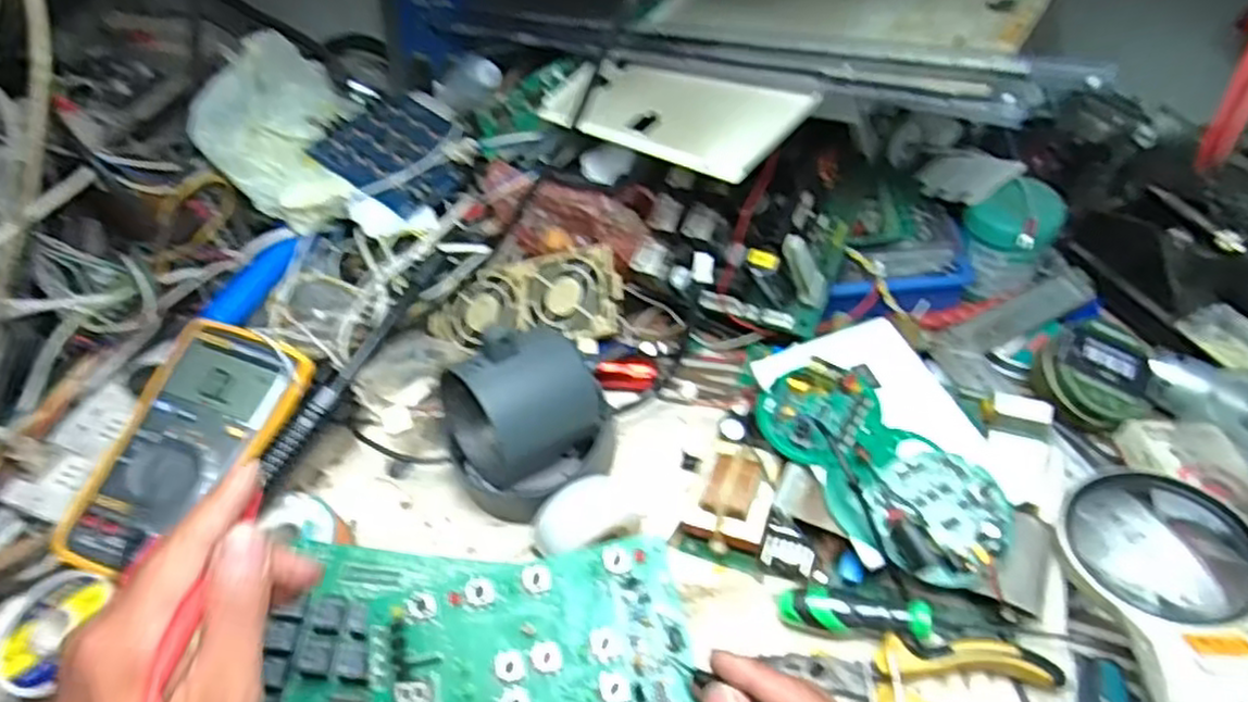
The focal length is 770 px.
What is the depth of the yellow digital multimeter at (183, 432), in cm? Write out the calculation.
Opposite edges: (263, 334), (103, 574)
True span: about 19.4 cm
Span in the image = sqrt((263 - 103)^2 + (574 - 334)^2) = 288 px
Depth = focal length * true span / span in the image = 770 * 19.4 / 288 = 51.9 cm
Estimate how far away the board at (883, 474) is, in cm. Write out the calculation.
Opposite edges: (768, 387), (986, 574)
True span: about 16.4 cm
Span in the image = sqrt((986 - 768)^2 + (574 - 387)^2) = 287 px
Depth = focal length * true span / span in the image = 770 * 16.4 / 287 = 44.0 cm
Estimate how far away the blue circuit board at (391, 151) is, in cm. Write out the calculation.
Opposite edges: (344, 121), (452, 191)
True span: about 10.7 cm
Span in the image = sqrt((452 - 344)^2 + (191 - 121)^2) = 129 px
Depth = focal length * true span / span in the image = 770 * 10.7 / 129 = 63.9 cm
